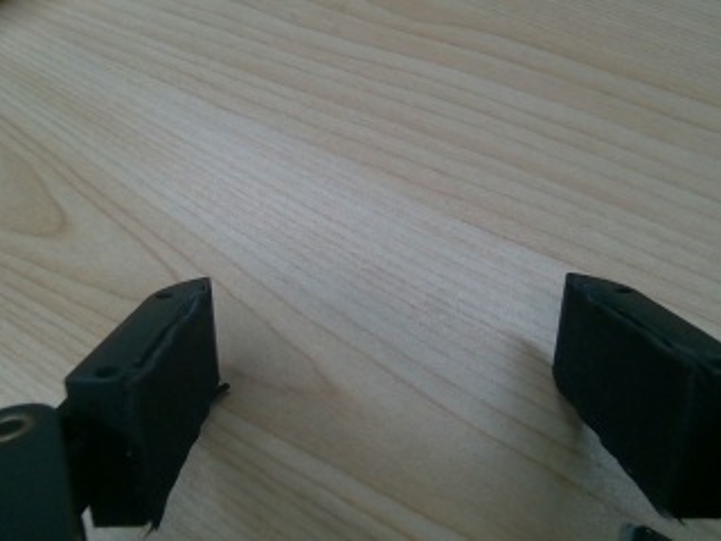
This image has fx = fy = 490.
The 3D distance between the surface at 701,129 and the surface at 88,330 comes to 17.3cm.
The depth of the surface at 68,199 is 12.6cm.
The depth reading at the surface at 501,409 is 10.2cm.
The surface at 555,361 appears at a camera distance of 10.6cm.
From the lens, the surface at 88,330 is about 10.8cm away.
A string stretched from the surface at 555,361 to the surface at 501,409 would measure 1.6cm.
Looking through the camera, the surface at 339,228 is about 12.4cm away.
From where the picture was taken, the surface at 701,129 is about 14.4cm away.
